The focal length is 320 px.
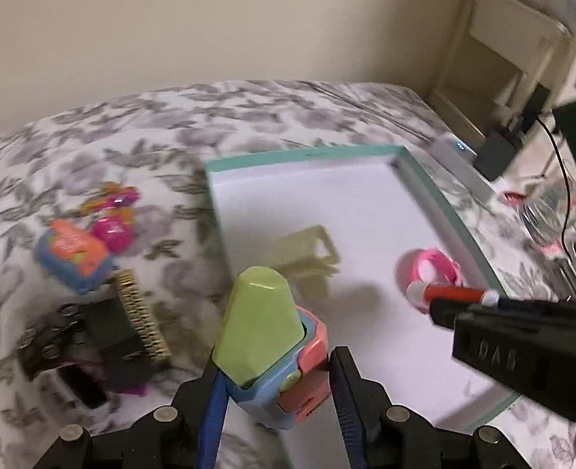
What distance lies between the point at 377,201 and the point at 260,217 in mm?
126

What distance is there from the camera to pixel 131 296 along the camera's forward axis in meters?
0.207

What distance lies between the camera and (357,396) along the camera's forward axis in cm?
8.3

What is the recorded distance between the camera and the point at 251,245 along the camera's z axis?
0.269 meters

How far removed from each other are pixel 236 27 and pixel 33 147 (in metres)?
0.351

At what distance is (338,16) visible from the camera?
0.446 metres

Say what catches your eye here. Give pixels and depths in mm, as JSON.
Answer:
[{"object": "tray", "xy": [358, 216], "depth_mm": 307}, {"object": "green-tipped toy", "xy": [266, 332], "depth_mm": 92}]

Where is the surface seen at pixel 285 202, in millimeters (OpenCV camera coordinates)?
(-2, -31, 305)

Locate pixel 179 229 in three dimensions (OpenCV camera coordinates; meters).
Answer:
(-0.097, -0.006, 0.274)

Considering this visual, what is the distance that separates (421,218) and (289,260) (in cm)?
18.2

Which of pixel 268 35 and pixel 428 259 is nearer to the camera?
pixel 428 259

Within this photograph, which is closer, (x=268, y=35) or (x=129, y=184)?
(x=129, y=184)

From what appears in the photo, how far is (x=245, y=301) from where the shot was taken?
9.0 centimetres

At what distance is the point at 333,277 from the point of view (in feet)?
0.851

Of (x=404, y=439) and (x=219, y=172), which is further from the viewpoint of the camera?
(x=219, y=172)

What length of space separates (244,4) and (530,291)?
0.549m

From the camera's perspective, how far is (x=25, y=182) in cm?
28.7

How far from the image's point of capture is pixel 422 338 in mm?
234
